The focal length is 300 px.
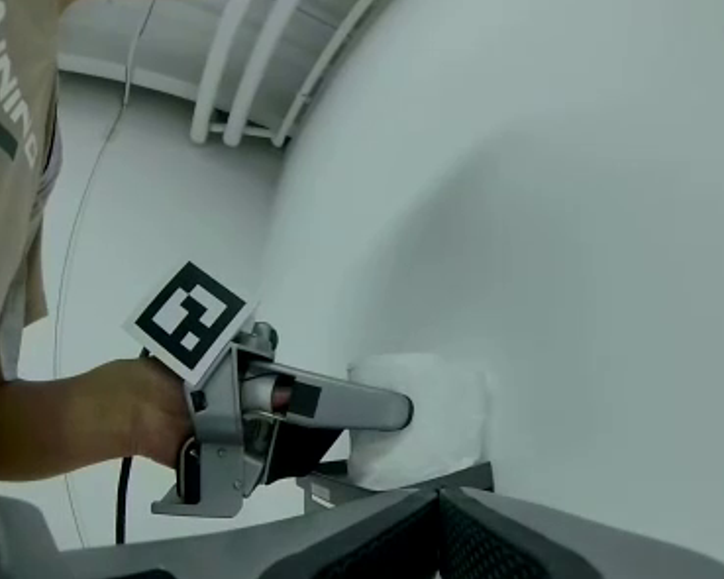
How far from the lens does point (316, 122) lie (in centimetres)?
116.0

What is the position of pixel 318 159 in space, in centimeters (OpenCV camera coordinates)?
(-14.1, -39.7, 92.1)

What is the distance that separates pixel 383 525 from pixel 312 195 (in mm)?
865

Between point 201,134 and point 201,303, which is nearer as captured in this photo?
point 201,303

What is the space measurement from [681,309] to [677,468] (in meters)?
0.091

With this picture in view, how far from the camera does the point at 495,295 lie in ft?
0.751

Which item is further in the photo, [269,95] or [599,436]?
[269,95]

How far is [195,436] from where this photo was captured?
15.8 centimetres

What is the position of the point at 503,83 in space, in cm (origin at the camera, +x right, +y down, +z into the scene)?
(14.4, -24.1, 28.4)

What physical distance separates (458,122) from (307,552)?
16.20 inches

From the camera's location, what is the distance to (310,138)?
3.771ft

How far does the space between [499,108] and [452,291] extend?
0.683ft

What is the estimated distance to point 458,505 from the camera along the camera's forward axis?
0.077 metres

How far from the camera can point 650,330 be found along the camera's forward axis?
11.7cm

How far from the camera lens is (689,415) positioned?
0.085 m

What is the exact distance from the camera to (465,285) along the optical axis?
26.3 cm

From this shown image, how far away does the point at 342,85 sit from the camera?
0.986 meters

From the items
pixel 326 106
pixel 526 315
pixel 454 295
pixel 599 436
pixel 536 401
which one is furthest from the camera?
pixel 326 106

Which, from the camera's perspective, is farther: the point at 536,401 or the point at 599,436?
the point at 536,401

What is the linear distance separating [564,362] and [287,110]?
1775 millimetres

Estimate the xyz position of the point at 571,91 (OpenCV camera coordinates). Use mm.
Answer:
(171, -187, 202)

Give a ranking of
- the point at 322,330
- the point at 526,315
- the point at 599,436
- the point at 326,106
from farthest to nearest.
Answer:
the point at 326,106 > the point at 322,330 > the point at 526,315 > the point at 599,436

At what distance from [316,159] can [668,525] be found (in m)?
1.068
